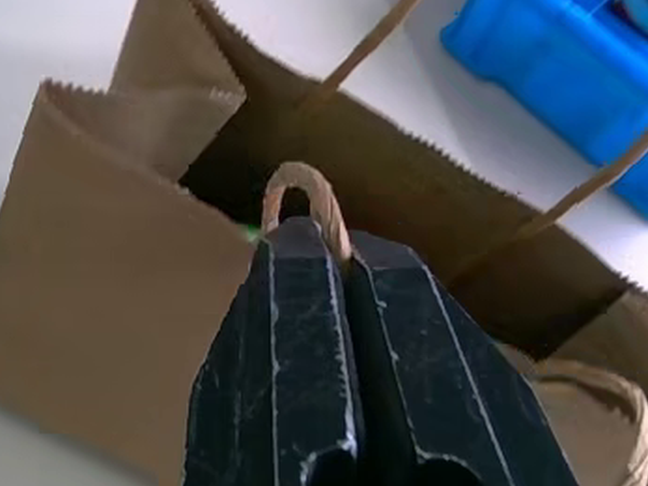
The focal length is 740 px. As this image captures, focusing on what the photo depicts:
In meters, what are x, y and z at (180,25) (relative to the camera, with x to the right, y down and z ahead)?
(-0.038, -0.058, 0.190)

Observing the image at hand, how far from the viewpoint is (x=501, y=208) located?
8.47 inches

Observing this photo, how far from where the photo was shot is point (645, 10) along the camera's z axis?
49.2 centimetres

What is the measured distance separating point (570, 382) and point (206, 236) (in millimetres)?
84

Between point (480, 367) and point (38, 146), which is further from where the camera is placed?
point (38, 146)

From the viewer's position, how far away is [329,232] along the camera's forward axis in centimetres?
8.6

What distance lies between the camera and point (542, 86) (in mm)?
457

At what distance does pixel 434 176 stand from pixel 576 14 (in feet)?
0.825

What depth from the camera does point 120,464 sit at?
0.276 metres

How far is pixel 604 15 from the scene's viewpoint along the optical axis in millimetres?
499

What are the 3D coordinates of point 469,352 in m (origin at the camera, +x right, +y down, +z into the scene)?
(0.013, 0.010, 0.069)

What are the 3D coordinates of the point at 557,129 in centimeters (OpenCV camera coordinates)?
(14.6, -7.2, 47.0)

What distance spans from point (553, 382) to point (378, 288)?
0.343 feet

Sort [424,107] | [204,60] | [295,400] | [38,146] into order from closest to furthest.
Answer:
[295,400], [38,146], [204,60], [424,107]

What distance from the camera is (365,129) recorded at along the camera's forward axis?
213mm

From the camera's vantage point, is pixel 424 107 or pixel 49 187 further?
pixel 424 107

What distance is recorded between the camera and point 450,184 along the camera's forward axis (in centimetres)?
21.9

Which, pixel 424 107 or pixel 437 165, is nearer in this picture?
pixel 437 165

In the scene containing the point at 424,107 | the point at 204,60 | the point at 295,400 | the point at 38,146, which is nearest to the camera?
the point at 295,400

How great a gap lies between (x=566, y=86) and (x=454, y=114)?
68mm

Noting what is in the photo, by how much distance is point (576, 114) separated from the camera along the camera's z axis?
45.4cm
